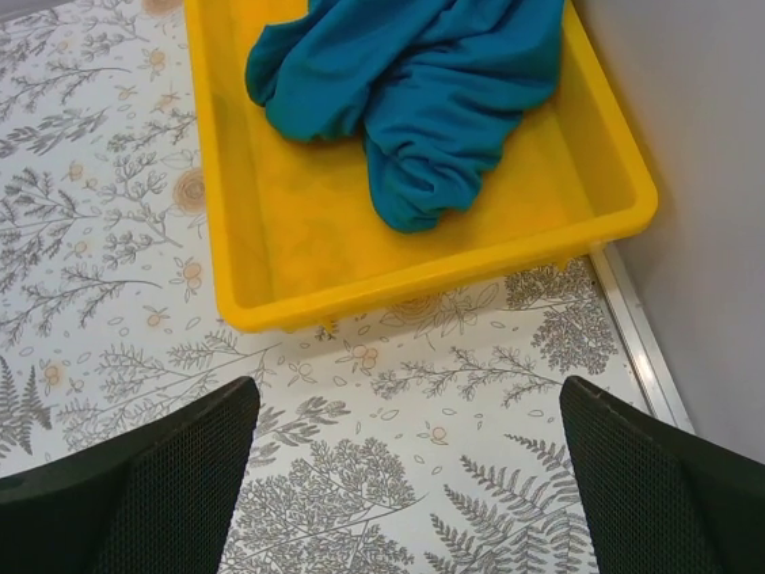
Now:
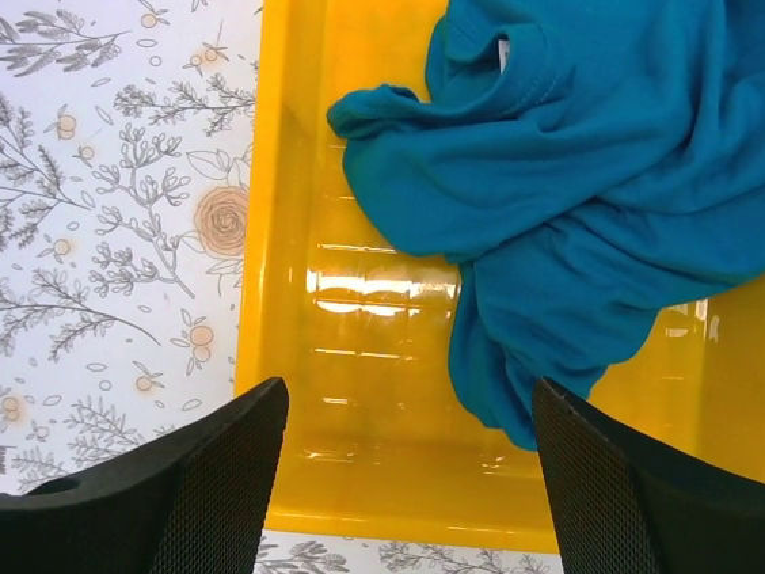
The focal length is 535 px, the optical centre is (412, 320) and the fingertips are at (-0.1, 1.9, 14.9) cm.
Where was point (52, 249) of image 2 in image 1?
[73, 250]
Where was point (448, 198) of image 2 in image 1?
[329, 80]
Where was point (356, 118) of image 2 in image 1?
[261, 65]
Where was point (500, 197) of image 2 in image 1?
[358, 59]
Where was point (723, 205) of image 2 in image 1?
[504, 17]
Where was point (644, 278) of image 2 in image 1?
[478, 85]
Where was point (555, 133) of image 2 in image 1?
out of view
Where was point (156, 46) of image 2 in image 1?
[130, 107]
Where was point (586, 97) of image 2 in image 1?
out of view
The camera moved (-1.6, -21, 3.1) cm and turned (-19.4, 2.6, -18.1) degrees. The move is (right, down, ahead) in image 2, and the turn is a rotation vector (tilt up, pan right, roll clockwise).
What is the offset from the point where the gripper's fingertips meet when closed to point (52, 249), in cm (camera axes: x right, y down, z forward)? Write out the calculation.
Same point in image 1: (73, 250)
Lens distortion: small
Corrected for the turn = (73, 250) rotated by (19.4, -2.6, 18.1) degrees = (60, -87)
Disparity in y = -87 − 249 = -336 px
Pixels from centre = -87 − 320 = -407 px
Depth = (focal length × move down − pixels from centre × move ahead) ÷ disparity = (535 × (-21) − (-407) × 3.1) ÷ (-336) = (-11235 − (-1261.7)) ÷ (-336) = -9973.3 ÷ (-336) = 29.7 cm
Right of the camera ≈ -20.3 cm
Down from the camera ≈ -4.0 cm
From the fingertips = (right, down, depth) − fingertips = (-20.3, -4.0, 29.7) − (-0.1, 1.9, 14.9) = (-20.2, -5.9, 14.8) cm
Would closing now pinch that exact spot? no
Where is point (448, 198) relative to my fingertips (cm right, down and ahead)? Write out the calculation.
Same point in image 1: (329, 80)
Lens distortion: small
Corrected for the turn = (329, 80) rotated by (19.4, -2.6, 18.1) degrees = (413, -213)
Disparity in y = -213 − 198 = -411 px
Pixels from centre = -213 − 320 = -533 px
Depth = (focal length × move down − pixels from centre × move ahead) ÷ disparity = (535 × (-21) − (-533) × 3.1) ÷ (-411) = (-11235 − (-1652.3)) ÷ (-411) = -9582.7 ÷ (-411) = 23.3 cm
Right of the camera = (x − centre x) × depth ÷ focal length = (448 − 412) × 23.3 ÷ 535 = 1.6 cm
Down from the camera = (y − centre y) × depth ÷ focal length = (198 − 320) × 23.3 ÷ 535 = -5.3 cm
From the fingertips = (right, down, depth) − fingertips = (1.6, -5.3, 23.3) − (-0.1, 1.9, 14.9) = (1.7, -7.2, 8.4) cm
Would closing now pinch that exact spot? no
